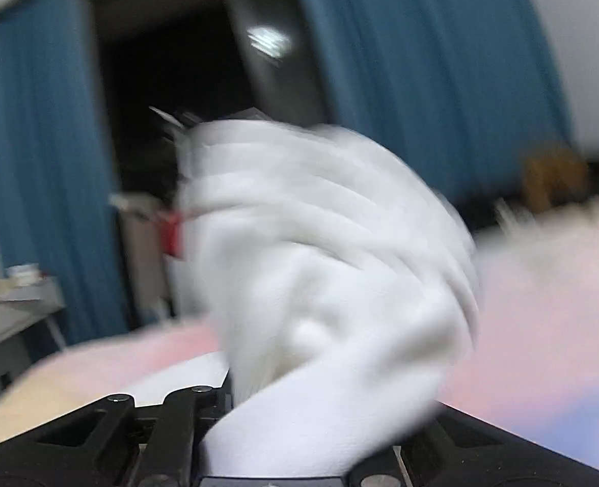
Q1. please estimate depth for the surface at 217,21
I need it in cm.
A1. 184 centimeters

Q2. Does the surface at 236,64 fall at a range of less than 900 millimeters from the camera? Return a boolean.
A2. False

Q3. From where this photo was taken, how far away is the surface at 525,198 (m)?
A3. 1.62 meters

